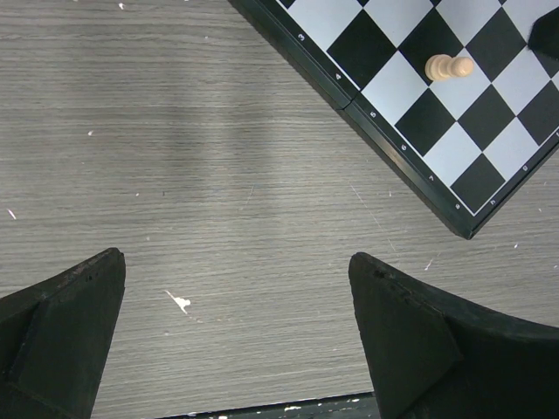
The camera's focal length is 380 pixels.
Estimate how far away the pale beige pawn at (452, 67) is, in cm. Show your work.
Actual size ≈ 2.7 cm
Endpoints: (425, 67), (473, 67)
Apparent size = 473 - 425 = 48 px
Depth = focal length * actual size / apparent size = 380 * 2.7 / 48 = 21.4 cm
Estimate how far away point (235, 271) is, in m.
0.27
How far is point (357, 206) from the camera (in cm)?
26.7
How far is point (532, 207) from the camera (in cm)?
29.5
